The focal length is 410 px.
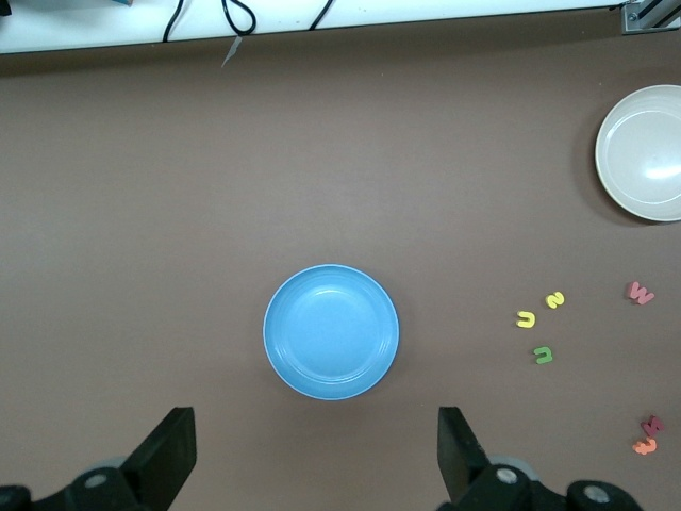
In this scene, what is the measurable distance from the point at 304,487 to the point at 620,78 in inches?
30.57

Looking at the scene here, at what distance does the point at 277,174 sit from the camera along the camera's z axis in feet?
2.054

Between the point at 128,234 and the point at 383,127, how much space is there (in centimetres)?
42.4

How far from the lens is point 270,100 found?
0.628m

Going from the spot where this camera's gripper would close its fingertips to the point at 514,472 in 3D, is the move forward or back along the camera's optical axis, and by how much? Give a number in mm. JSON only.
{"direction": "back", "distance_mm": 60}

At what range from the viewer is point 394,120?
2.040 ft

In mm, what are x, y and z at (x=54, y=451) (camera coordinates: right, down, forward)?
(-446, 296, 630)

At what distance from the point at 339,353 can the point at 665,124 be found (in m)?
0.588

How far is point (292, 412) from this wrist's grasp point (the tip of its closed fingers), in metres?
0.492

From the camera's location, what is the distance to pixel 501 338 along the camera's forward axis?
0.615 m

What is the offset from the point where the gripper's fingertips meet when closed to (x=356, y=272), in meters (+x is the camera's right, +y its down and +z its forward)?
(0.029, -0.045, 0.434)

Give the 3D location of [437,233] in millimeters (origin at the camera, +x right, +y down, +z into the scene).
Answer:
(141, -40, 619)

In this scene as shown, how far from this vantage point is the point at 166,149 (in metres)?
0.631

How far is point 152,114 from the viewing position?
0.633 m

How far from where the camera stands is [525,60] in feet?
2.023

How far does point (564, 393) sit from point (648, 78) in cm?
48.7

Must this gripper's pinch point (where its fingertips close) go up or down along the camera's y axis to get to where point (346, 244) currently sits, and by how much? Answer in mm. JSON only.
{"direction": "up", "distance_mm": 86}

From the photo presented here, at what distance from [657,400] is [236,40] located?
0.835 meters

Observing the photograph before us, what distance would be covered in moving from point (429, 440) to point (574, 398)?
0.738 ft

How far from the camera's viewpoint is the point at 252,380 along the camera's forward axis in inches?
24.56

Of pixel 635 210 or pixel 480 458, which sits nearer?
pixel 480 458

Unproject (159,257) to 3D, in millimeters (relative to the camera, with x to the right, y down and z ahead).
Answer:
(-283, -5, 630)

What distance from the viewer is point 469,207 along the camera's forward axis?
2.028 feet

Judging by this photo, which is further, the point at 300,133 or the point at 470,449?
the point at 300,133

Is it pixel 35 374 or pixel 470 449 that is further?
pixel 35 374
